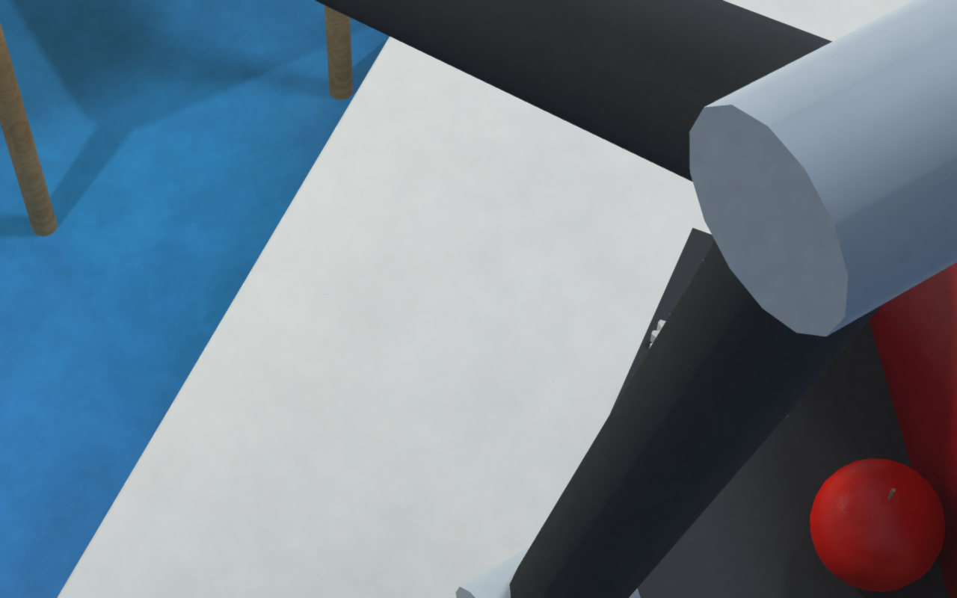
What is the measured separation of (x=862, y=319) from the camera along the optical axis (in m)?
0.59

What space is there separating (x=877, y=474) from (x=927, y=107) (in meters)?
0.65

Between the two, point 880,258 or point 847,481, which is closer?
point 880,258

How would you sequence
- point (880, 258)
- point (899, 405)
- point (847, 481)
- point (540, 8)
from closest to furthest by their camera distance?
point (880, 258), point (540, 8), point (847, 481), point (899, 405)

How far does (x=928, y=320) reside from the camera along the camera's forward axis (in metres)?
1.15

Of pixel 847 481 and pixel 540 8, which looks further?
pixel 847 481

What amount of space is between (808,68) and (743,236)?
2.06 inches

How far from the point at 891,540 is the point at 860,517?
21 millimetres

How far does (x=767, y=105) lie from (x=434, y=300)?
2.522 ft

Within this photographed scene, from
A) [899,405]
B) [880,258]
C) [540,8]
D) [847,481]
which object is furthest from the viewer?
[899,405]

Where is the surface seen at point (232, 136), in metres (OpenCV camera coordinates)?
(-0.284, -0.188, 2.236)

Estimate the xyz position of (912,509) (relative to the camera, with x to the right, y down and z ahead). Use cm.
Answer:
(25.1, 12.2, 111.9)

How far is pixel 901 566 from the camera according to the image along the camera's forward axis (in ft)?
3.67

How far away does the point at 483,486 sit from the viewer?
1.20 metres

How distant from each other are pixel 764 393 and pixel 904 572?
52.4cm

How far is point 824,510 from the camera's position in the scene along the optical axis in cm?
113.5

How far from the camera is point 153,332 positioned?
209.4cm

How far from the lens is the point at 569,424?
1224 millimetres

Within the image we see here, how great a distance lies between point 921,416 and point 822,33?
1.122 ft

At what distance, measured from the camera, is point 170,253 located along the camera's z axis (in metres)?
2.15

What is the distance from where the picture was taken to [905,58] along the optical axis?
51.5 cm

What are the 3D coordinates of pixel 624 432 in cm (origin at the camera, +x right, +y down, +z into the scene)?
(5.6, 5.1, 73.7)

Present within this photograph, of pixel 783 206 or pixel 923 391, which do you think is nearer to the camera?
pixel 783 206
